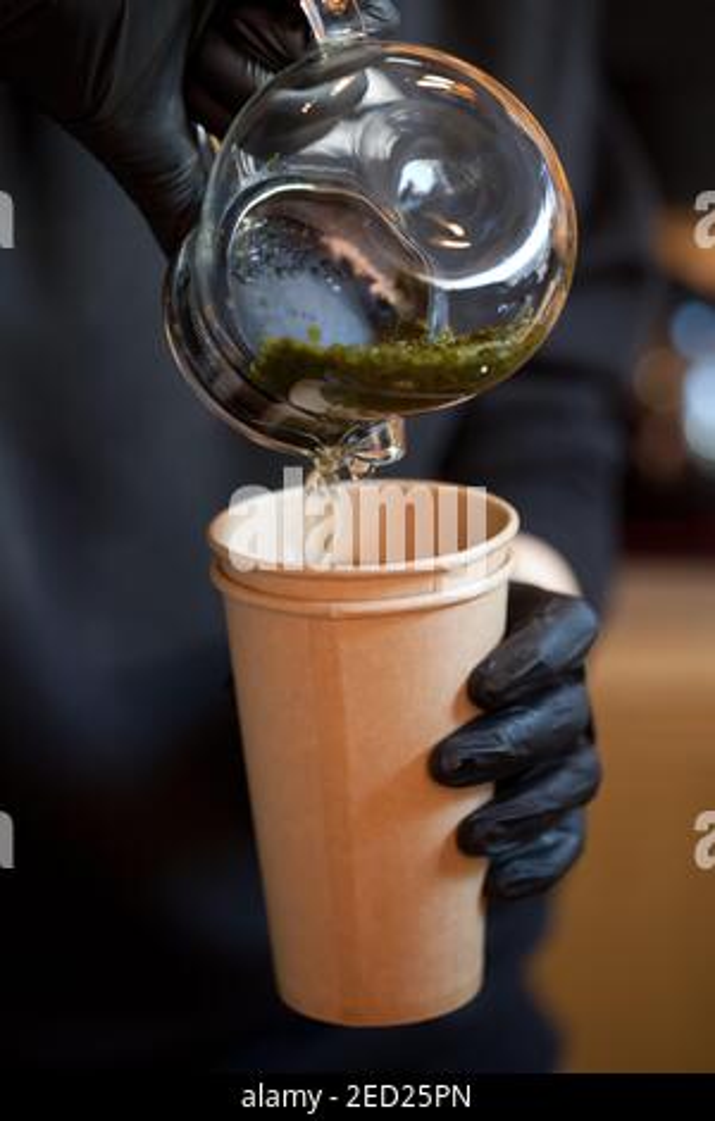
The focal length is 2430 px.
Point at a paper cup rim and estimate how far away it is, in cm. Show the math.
Pixel: (387, 566)
Edges: (213, 552), (518, 530)
Apparent size = √((518 − 213)² + (552 − 530)²) = 306 px
Real size ≈ 8.6 cm
Depth = focal length × real size / apparent size = 2430 × 8.6 / 306 = 68.3 cm
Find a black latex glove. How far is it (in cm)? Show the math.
Pixel: (527, 745)
Edges: (513, 897), (544, 592)
Apparent size = √((544 − 513)² + (897 − 592)²) = 307 px
Real size ≈ 9.7 cm
Depth = focal length × real size / apparent size = 2430 × 9.7 / 307 = 76.8 cm
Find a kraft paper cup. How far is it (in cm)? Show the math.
Pixel: (363, 742)
Edges: (358, 485), (372, 1024)
Apparent size = √((372 − 358)² + (1024 − 485)²) = 539 px
Real size ≈ 15.9 cm
Depth = focal length × real size / apparent size = 2430 × 15.9 / 539 = 71.7 cm
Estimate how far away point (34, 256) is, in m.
0.898
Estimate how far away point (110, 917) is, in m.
0.890
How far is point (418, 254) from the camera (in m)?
0.687
